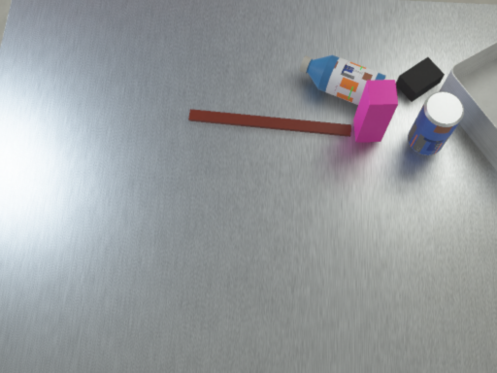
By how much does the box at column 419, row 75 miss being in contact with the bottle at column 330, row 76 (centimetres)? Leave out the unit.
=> 2.7
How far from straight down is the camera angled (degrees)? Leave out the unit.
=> 21
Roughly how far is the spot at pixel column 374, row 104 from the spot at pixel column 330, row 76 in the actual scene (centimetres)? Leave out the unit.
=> 14.2
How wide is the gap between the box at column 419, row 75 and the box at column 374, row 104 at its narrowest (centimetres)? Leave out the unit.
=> 7.3
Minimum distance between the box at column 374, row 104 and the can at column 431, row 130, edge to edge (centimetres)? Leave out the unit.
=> 4.8
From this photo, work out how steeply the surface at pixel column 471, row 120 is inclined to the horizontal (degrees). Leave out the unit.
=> 90
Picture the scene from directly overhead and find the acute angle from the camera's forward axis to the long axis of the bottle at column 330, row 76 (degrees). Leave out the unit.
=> 65
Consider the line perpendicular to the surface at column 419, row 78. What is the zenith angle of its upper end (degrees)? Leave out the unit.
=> 0
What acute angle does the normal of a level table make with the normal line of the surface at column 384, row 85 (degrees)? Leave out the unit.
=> 0
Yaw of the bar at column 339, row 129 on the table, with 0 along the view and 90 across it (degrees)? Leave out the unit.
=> 83
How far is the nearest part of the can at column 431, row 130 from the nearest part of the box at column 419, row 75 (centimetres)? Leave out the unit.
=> 4.6
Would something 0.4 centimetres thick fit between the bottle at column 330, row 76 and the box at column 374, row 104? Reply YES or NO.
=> YES.
